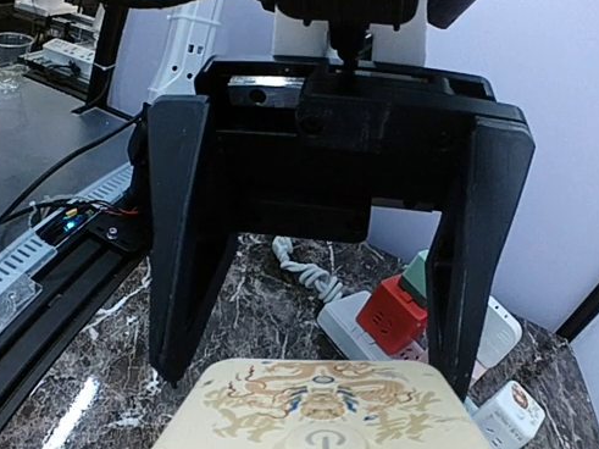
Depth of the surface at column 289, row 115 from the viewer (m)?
approx. 0.138m
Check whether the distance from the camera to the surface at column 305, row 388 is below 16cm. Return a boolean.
true
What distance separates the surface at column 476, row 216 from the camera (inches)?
approx. 4.0in
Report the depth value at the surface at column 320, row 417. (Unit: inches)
approx. 2.6in
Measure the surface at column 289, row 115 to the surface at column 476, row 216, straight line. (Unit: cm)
approx. 7.0cm
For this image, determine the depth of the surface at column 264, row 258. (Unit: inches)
approx. 21.0in
